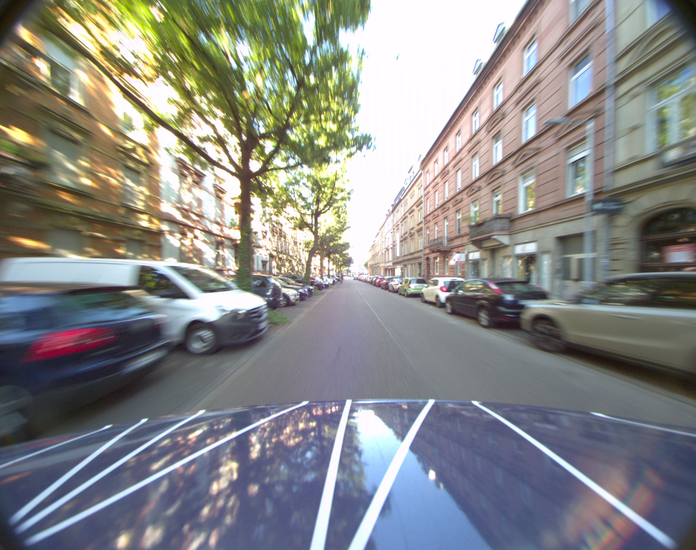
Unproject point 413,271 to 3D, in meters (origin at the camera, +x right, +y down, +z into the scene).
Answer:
(9.35, -0.86, 35.44)

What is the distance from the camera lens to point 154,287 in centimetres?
525

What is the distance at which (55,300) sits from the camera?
2.70 metres

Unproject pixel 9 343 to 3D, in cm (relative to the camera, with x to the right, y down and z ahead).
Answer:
(-303, 59, 218)

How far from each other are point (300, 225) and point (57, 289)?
56.1ft

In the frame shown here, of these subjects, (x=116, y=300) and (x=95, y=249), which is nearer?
(x=116, y=300)

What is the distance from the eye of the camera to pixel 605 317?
395 cm

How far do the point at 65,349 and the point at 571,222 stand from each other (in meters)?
14.7

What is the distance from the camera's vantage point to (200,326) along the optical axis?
458 centimetres

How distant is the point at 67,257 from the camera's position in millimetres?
9266

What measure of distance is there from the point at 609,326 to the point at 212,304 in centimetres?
691

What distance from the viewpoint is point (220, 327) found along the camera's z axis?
4631 millimetres

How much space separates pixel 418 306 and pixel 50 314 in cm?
1314

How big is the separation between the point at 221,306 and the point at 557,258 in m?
13.7

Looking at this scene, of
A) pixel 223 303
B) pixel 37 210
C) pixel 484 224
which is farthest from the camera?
pixel 484 224

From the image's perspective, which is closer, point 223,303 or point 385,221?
point 223,303

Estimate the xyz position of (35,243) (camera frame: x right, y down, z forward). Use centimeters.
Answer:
(-1048, -113, 815)

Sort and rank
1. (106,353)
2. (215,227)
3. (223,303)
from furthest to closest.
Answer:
1. (215,227)
2. (223,303)
3. (106,353)

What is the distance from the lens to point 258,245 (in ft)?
91.6

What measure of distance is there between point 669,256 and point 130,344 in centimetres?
1341

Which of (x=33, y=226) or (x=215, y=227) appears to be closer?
(x=33, y=226)

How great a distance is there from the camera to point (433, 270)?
2756 centimetres

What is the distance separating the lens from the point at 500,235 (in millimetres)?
14169
